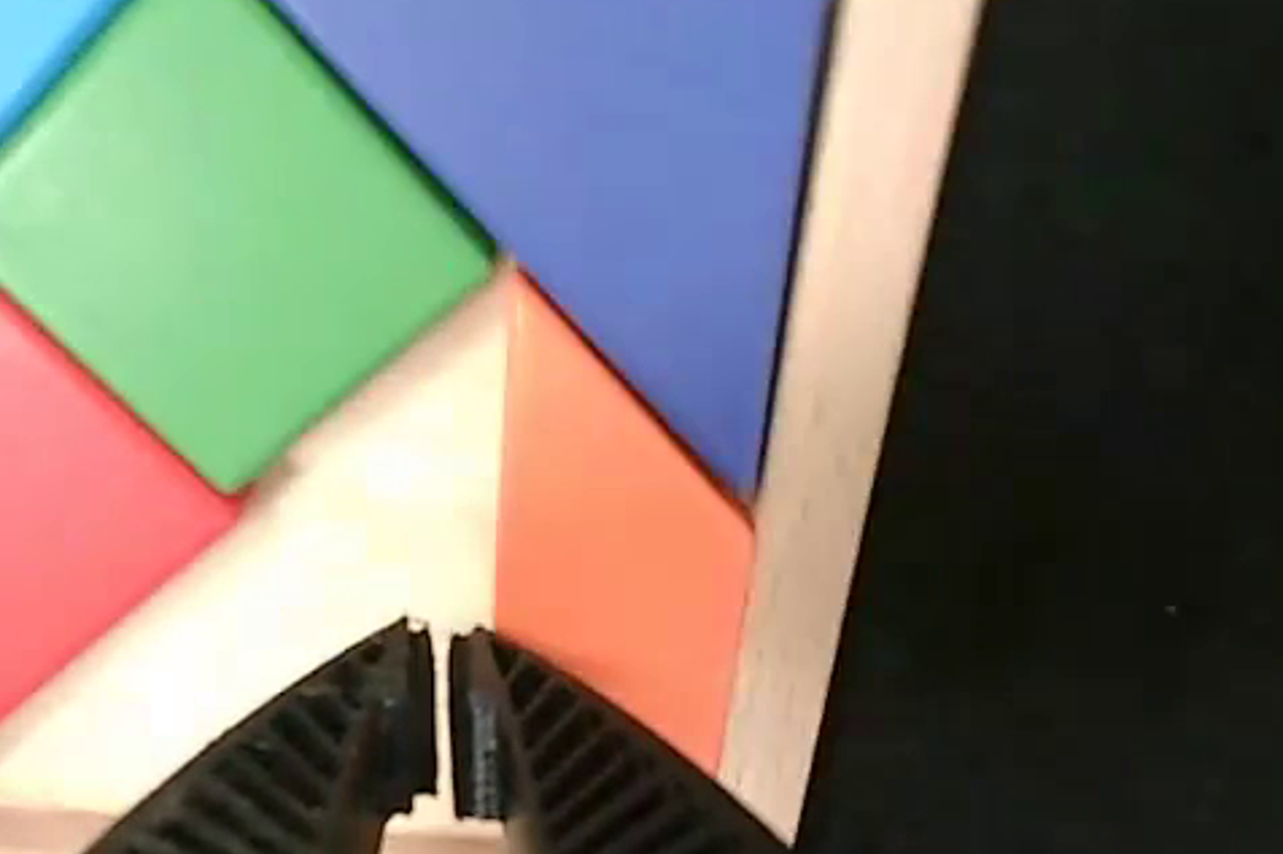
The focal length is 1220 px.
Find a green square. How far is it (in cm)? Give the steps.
Position in the image: (206, 222)
Endpoints: (75, 354), (351, 96)
Apparent size = sqrt((351 - 75)^2 + (354 - 96)^2) = 378 px
Physical size ≈ 3.6 cm
Distance = focal length * physical size / apparent size = 1220 * 3.6 / 378 = 11.6 cm
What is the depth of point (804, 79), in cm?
10.4
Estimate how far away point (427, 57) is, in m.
0.104
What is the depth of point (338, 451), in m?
0.128
